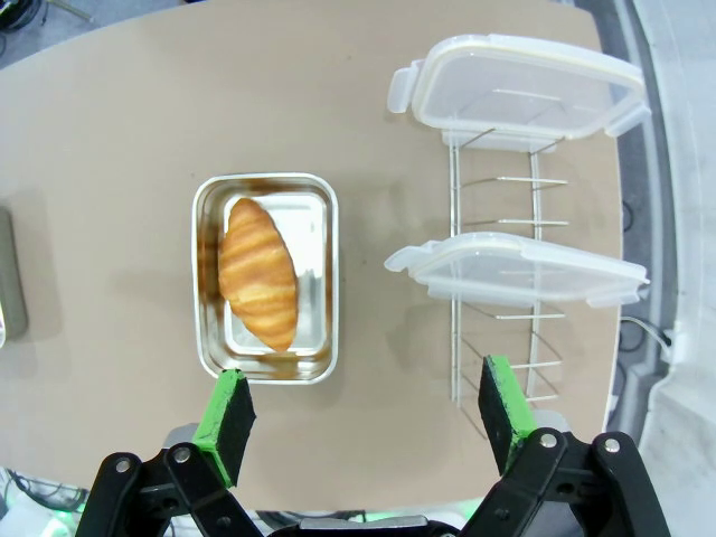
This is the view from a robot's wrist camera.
how far away is the point at (x=368, y=477) from the camera in this shot
17.0 inches

The point at (x=642, y=305) or the point at (x=102, y=519), which one's closer?
the point at (x=102, y=519)

Judging from the image, how far is the point at (x=642, y=305) from the point at (x=501, y=335)?
53.0 inches

camera-to-point at (x=171, y=67) minus camera-to-point at (x=210, y=434)?
10.4 inches

